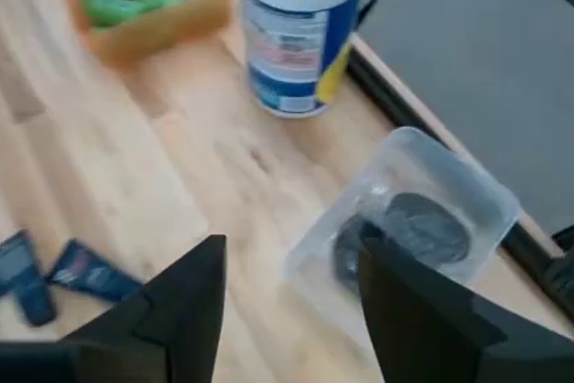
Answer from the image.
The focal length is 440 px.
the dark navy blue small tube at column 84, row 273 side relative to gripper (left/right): left
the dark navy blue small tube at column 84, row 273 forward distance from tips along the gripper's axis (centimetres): 26
